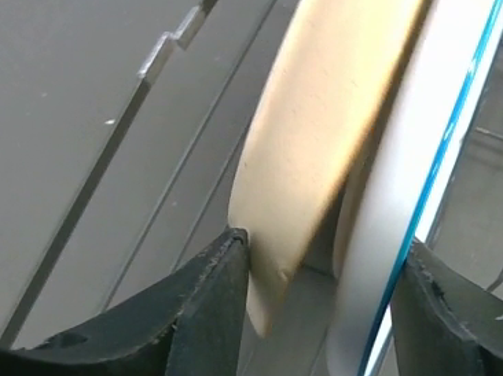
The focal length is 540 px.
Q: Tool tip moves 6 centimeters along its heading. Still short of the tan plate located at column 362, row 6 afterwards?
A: No.
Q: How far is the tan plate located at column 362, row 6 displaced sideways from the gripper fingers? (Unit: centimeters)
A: Around 1.1 centimeters to the right.
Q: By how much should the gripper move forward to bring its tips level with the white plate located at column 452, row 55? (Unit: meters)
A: The white plate located at column 452, row 55: 0.008 meters.
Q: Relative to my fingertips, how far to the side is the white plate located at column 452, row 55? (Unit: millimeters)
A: About 28 millimeters to the right.
